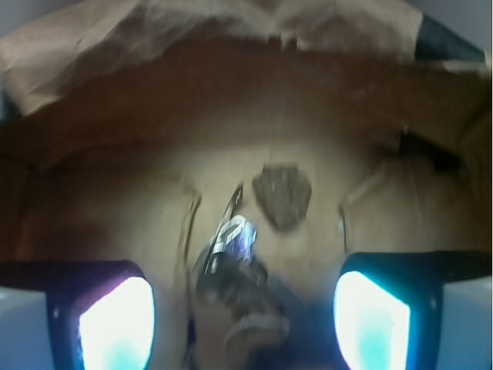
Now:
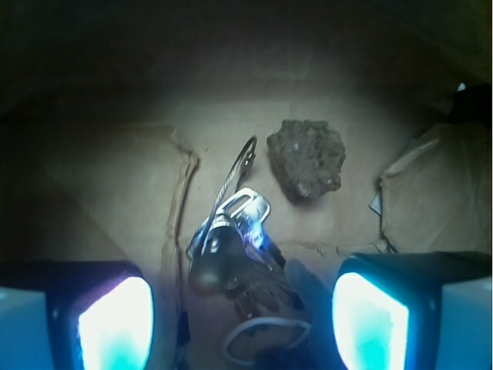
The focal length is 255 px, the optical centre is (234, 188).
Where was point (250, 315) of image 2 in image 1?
[243, 319]
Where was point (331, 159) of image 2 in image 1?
[299, 194]
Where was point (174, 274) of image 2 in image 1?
[183, 288]
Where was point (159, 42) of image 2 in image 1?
[167, 112]
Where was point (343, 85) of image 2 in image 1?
[310, 134]
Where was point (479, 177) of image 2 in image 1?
[425, 200]
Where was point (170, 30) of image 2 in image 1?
[176, 104]
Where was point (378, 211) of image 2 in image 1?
[342, 232]
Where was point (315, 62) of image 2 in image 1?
[286, 119]
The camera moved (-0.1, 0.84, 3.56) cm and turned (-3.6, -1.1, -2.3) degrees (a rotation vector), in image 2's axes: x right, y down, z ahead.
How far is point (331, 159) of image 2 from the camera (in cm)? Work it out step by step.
Same point in image 1: (299, 194)
Lens distortion: small
Corrected for the turn = (299, 194) rotated by (3.6, 1.1, 2.3) degrees = (304, 181)
Disparity in x = 304 - 331 = -27 px
Pixels from centre = 304 - 234 = 70 px
Depth = (focal length × move right - pixels from centre × move ahead) / disparity = (255 × (-0.1) - 70 × 3.56) / (-27) = (-25.5 - 249.2) / (-27) = -274.7 / (-27) = 10.2 cm
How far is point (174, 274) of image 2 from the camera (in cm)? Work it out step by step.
Same point in image 1: (183, 288)
Lens distortion: small
Corrected for the turn = (183, 288) rotated by (3.6, 1.1, 2.3) degrees = (186, 268)
Disparity in x = 186 - 174 = 12 px
Pixels from centre = 186 - 234 = -48 px
Depth = (focal length × move right - pixels from centre × move ahead) / disparity = (255 × (-0.1) - (-48) × 3.56) / 12 = (-25.5 - (-170.88)) / 12 = 145.38 / 12 = 12.1 cm
